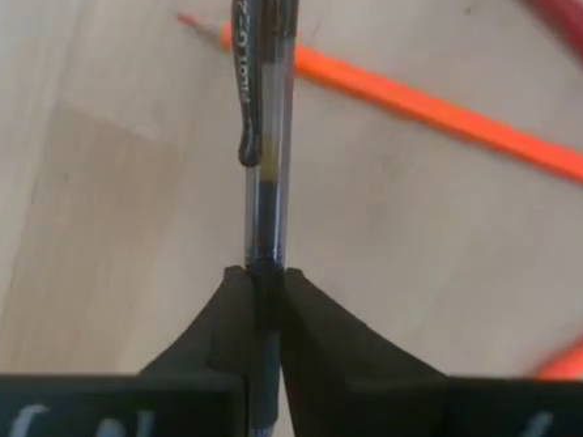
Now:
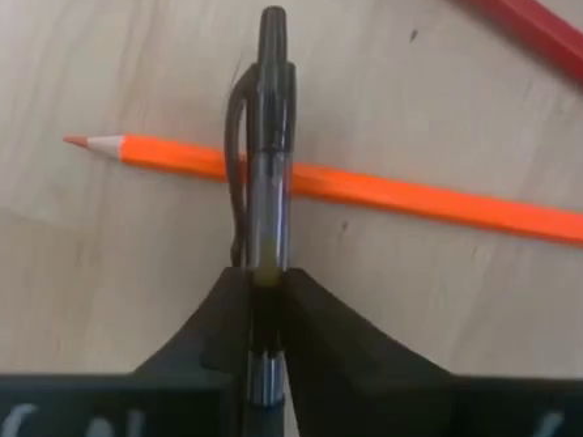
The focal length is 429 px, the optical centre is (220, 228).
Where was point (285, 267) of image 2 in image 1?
moved
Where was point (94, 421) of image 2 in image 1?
on the gripper
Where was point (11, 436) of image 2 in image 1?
on the gripper
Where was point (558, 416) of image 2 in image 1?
on the gripper
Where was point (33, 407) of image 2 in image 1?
on the gripper
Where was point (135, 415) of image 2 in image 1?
on the gripper
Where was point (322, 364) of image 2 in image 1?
on the gripper
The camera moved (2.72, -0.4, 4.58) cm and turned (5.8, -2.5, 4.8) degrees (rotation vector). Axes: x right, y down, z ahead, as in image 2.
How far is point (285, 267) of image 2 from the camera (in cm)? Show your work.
In image 1: it moved, so can't triangulate
Estimated depth ≈ 9.0 cm
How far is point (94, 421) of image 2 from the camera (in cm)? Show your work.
In image 1: it moves with the camera, so can't triangulate
Estimated depth ≈ 3.6 cm
